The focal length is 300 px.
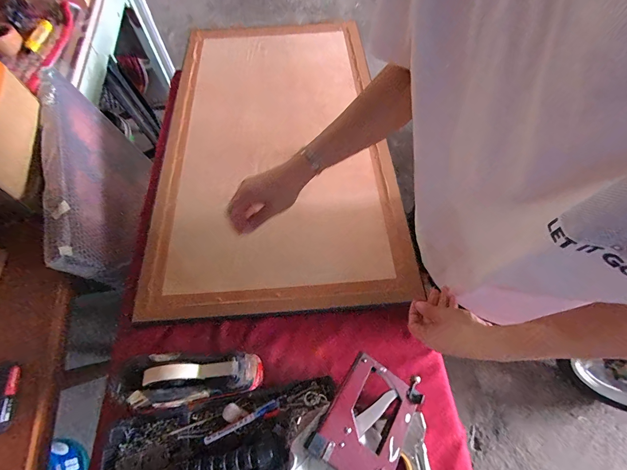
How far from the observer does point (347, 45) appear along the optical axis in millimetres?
974

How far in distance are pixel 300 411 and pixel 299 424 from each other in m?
0.018

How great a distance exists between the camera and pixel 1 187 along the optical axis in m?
0.596

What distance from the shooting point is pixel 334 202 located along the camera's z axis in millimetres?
702

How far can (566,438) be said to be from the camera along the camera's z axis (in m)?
1.109

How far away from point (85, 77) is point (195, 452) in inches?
46.36

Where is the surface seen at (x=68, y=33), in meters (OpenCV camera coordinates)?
(-0.825, -0.679, 1.019)

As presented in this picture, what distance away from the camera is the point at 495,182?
313 mm

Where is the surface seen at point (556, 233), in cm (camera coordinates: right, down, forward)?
(20.7, -0.1, 25.7)

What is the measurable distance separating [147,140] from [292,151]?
1339 mm

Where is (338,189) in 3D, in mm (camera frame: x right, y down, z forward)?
(57, -107, 705)

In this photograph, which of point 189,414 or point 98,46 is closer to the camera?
point 189,414

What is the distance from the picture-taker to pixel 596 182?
0.721ft

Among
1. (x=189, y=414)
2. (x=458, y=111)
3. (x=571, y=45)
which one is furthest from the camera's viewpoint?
(x=189, y=414)

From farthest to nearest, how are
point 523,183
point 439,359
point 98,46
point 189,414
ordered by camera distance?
point 98,46
point 439,359
point 189,414
point 523,183

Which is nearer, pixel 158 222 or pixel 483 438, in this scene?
pixel 158 222

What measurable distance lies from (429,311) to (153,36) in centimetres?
222.3

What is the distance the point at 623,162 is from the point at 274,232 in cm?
54.7

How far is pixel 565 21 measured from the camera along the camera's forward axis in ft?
0.604

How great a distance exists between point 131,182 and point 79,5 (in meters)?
0.762

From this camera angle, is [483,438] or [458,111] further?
[483,438]

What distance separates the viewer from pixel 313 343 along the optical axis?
1.862 feet

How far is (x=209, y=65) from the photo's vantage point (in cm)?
95.0
